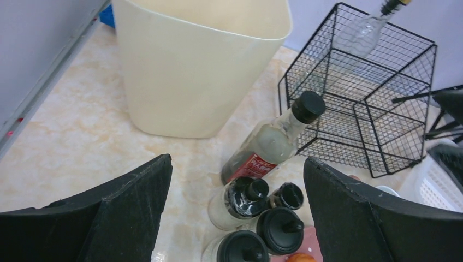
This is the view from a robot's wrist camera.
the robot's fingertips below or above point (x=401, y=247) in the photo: Above.
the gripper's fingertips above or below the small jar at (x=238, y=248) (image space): Above.
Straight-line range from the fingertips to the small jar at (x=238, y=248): 7.2 inches.
